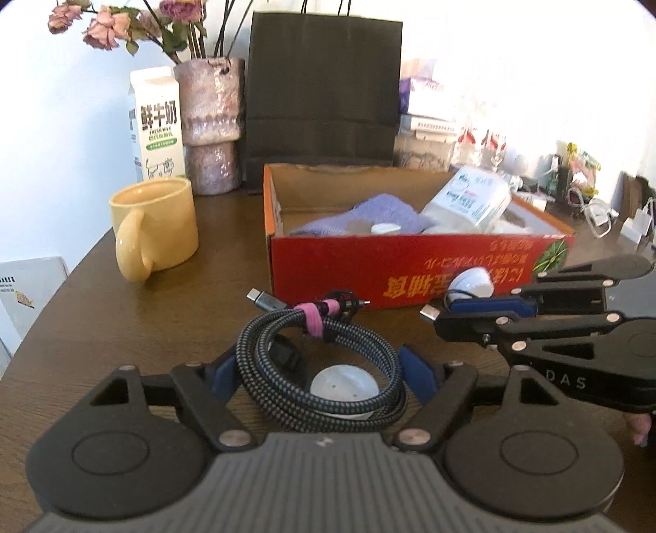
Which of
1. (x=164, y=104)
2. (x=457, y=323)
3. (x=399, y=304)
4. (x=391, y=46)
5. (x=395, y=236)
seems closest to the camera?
(x=457, y=323)

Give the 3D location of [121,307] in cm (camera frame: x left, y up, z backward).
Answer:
(18.8, -3.1, -23.5)

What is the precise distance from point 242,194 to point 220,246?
195mm

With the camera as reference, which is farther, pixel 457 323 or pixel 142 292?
pixel 142 292

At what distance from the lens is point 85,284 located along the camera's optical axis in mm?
259

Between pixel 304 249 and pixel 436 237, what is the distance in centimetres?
9.8

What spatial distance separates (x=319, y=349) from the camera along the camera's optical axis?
211mm

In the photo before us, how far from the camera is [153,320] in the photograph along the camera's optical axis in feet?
0.745

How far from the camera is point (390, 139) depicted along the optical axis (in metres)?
0.493

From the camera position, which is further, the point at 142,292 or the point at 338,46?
the point at 338,46

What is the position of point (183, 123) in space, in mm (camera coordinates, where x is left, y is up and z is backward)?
(232, 244, -416)

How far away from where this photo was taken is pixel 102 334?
8.02 inches

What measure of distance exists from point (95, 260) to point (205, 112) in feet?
0.930

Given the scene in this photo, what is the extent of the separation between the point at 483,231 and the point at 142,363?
12.45 inches

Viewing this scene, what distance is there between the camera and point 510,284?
27.1cm

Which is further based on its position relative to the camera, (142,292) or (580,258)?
(580,258)

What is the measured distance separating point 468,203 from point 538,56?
2.348ft

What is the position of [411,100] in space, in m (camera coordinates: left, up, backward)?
(-0.142, 0.290, -0.439)

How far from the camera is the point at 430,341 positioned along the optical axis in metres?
0.223

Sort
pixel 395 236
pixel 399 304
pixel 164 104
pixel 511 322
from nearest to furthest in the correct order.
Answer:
pixel 511 322, pixel 395 236, pixel 399 304, pixel 164 104

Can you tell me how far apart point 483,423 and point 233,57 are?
23.35 inches

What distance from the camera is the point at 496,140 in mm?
584

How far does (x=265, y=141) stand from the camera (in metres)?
0.473
